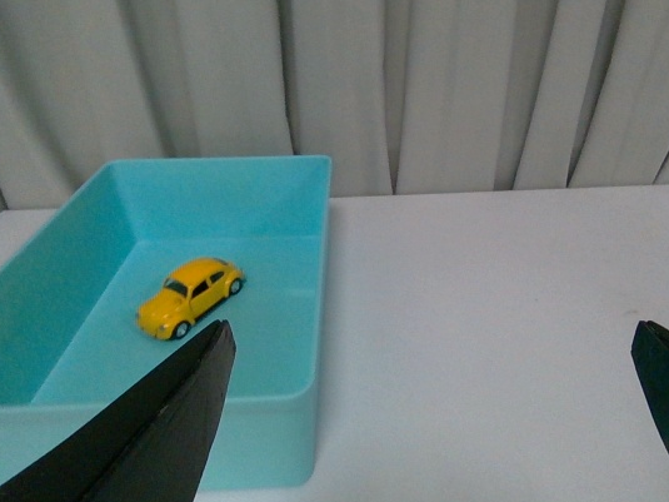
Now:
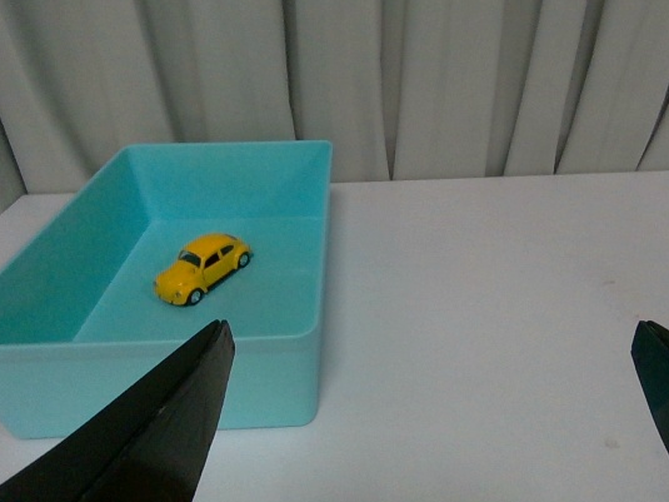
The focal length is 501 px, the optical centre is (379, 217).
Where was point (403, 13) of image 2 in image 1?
[406, 14]
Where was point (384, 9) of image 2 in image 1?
[387, 10]
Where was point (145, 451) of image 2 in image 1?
on the gripper
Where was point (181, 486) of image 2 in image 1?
on the gripper
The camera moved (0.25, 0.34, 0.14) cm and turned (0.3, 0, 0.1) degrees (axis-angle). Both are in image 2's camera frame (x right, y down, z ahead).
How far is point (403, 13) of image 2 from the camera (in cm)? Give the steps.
Same point in image 1: (406, 14)
Lens distortion: small
Corrected for the turn = (406, 14) rotated by (-0.3, 0, -0.1) degrees = (406, 17)
Disparity in y = 17 - 13 = 4 px, too small to triangulate
Depth by eye ~ 55.3 cm
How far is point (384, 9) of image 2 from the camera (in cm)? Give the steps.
Same point in image 1: (387, 10)
Lens distortion: small
Corrected for the turn = (387, 10) rotated by (-0.3, 0, -0.1) degrees = (387, 13)
Disparity in y = 13 - 9 = 4 px, too small to triangulate
Depth by eye ~ 54.9 cm
